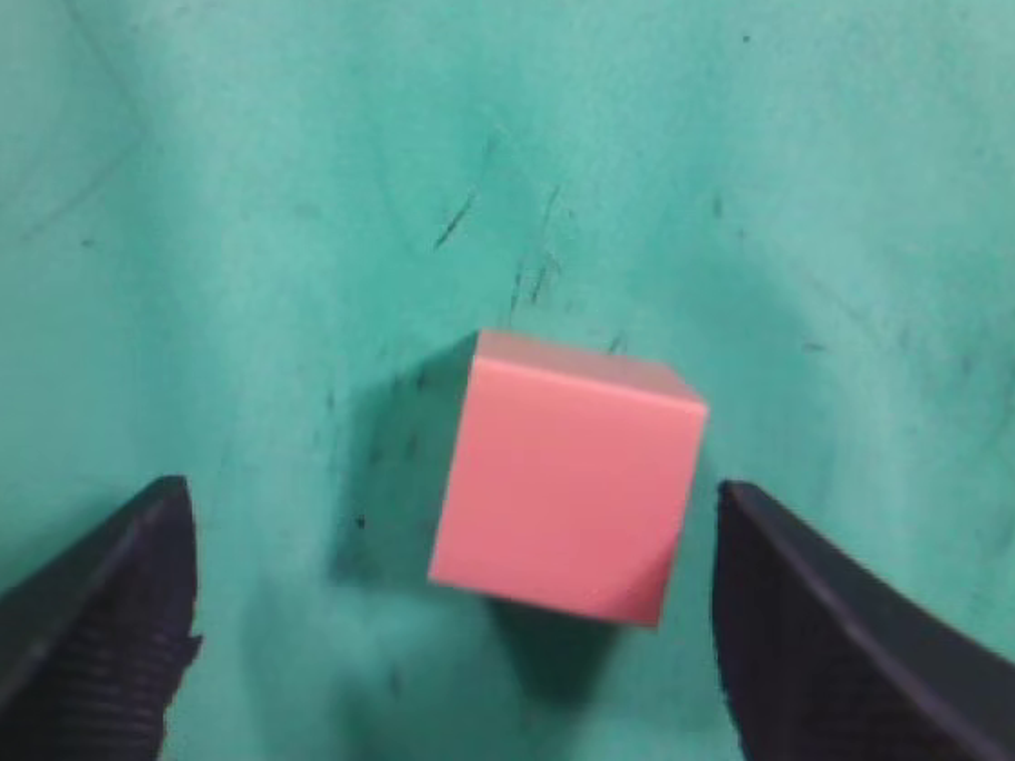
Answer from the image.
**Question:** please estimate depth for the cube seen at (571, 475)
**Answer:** Roughly 12.2 cm.

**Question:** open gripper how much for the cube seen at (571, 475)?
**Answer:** Looks like 3.2 cm.

